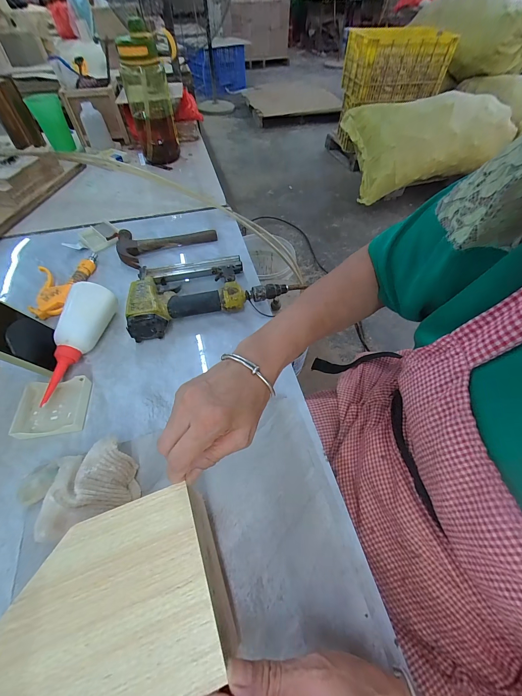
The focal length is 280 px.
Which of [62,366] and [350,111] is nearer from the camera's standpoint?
[62,366]

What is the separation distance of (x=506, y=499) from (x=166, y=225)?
27.21 inches

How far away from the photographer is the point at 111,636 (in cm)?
17.8

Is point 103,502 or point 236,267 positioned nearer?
point 103,502

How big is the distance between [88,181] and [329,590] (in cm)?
92.0

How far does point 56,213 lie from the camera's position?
0.64 metres

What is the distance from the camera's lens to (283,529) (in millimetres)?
279

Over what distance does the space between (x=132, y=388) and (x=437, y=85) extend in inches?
106.46

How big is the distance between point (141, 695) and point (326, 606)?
15.4 cm

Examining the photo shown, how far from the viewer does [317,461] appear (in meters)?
0.32

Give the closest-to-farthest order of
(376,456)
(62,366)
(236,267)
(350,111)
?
(376,456) < (62,366) < (236,267) < (350,111)

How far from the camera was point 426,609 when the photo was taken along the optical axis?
0.26 meters

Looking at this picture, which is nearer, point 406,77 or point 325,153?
point 406,77

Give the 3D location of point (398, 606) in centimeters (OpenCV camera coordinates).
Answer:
(13.2, 24.9, 27.1)

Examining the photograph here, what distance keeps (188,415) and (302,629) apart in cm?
20.9

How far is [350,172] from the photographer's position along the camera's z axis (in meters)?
2.28

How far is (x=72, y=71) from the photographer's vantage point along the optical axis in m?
0.74

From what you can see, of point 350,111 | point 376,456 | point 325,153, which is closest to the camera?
point 376,456

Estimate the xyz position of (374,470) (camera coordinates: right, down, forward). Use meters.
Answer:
(0.126, 0.136, 0.312)

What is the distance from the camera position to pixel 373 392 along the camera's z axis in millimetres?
374

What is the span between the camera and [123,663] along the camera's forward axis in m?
0.17

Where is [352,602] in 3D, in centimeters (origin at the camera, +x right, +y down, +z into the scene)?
(8.1, 22.5, 24.9)

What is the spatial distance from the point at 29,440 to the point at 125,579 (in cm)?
24.1
